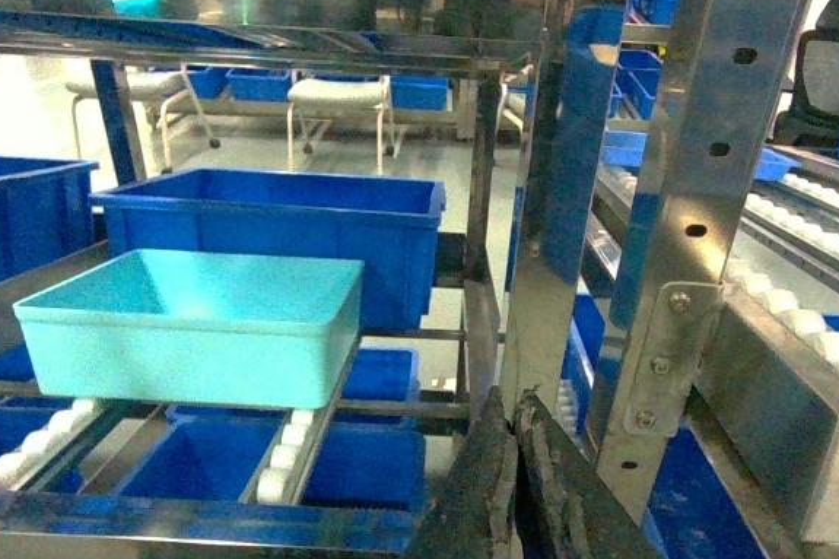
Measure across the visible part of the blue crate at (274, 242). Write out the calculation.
Real size: about 46.4 cm
Edge pixels: (107, 227), (434, 257)
Size in pixels = sqrt((434 - 107)^2 + (257 - 227)^2) = 328 px
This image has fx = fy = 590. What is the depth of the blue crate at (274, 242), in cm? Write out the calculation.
Distance = focal length * real size / size in pixels = 590 * 46.4 / 328 = 83.5 cm
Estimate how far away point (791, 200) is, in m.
0.917
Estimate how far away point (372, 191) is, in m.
1.131
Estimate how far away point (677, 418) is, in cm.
40.7
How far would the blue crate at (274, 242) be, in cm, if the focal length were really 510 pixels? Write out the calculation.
Distance = focal length * real size / size in pixels = 510 * 46.4 / 328 = 72.1 cm
